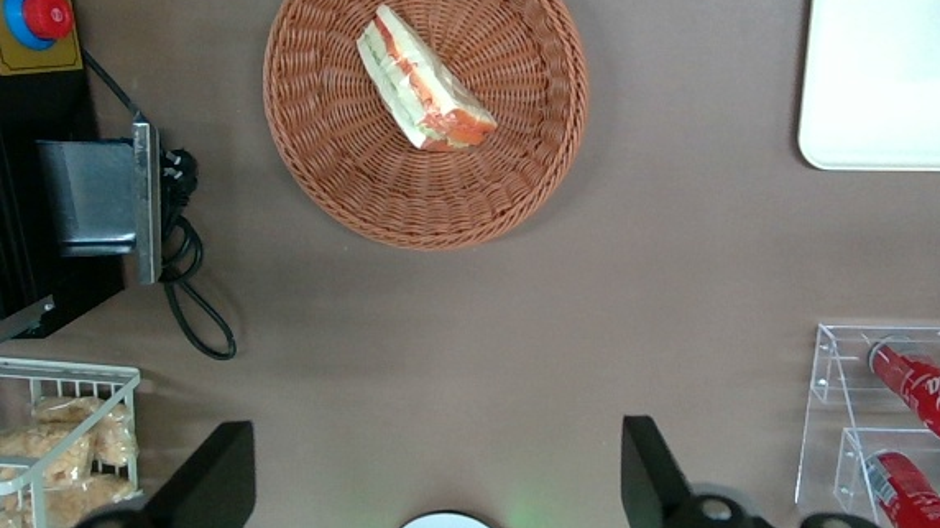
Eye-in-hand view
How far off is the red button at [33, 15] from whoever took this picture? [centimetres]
around 55 cm
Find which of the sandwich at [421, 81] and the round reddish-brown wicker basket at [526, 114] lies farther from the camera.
the round reddish-brown wicker basket
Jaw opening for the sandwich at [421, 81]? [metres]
around 0.06 m
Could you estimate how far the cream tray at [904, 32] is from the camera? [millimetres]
around 603 mm
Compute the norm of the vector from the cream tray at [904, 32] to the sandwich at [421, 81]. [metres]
around 0.46 m
